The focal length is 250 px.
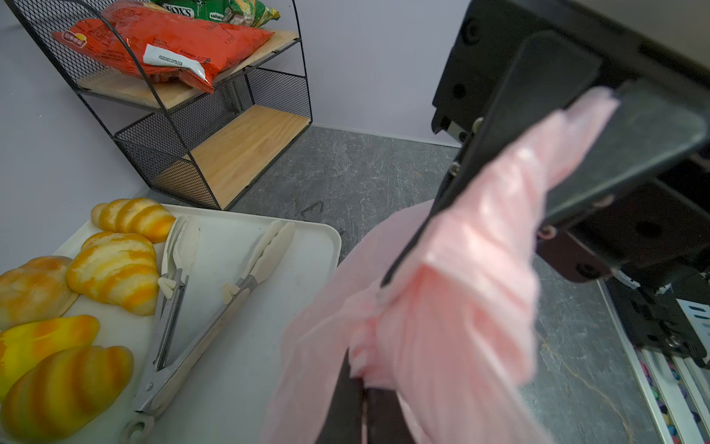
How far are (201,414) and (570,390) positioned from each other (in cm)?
36.8

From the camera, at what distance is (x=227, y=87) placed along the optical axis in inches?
23.77

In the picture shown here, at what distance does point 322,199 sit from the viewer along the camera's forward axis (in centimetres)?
42.2

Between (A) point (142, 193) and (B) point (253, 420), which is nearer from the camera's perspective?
(B) point (253, 420)

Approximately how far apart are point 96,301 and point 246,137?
339mm

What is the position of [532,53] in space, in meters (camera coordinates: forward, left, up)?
(0.067, -0.047, 0.042)

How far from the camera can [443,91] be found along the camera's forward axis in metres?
0.110

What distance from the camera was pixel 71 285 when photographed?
0.940 ft

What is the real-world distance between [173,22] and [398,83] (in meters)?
0.376

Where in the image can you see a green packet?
[219,7]

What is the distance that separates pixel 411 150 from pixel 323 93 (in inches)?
8.88

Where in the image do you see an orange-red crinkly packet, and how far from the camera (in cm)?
(169, 46), 27.0 cm

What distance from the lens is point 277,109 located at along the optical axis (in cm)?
59.0

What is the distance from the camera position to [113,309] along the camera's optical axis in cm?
29.7

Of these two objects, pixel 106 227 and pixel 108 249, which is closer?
pixel 108 249

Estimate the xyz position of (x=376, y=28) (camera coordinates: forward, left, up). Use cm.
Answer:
(46.8, -3.3, 33.3)

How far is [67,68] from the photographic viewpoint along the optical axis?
306mm

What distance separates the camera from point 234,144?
49.5 cm

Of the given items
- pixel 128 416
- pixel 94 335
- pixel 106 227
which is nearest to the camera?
pixel 128 416
